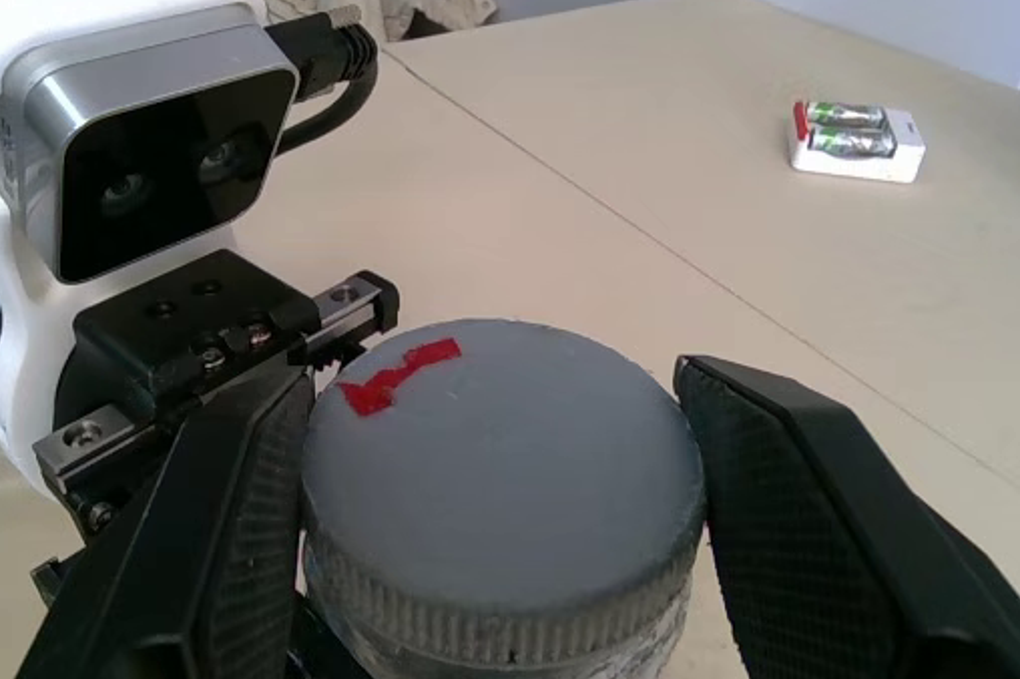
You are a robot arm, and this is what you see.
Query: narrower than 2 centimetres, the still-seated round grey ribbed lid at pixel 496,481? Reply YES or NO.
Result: NO
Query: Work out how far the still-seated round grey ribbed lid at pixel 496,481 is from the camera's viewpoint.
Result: about 89 millimetres
